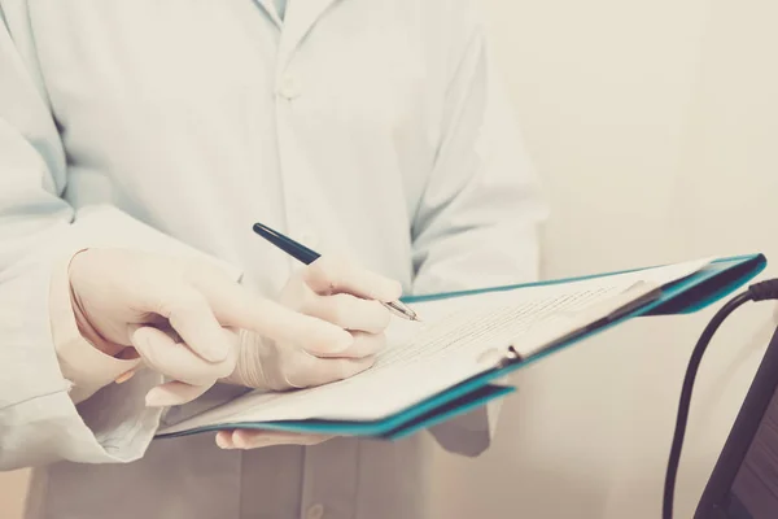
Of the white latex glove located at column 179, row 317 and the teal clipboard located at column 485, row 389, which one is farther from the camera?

My answer is the white latex glove.

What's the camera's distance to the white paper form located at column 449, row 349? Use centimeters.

That's 53.9 centimeters.

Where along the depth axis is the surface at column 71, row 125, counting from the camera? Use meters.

It's 0.699 meters away.

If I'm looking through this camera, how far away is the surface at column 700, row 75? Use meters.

I'd estimate 0.847 meters.

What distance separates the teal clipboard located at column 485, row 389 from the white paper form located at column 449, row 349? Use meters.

Roughly 0.065 meters.

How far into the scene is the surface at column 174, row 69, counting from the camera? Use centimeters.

I'd estimate 70.1 centimeters.

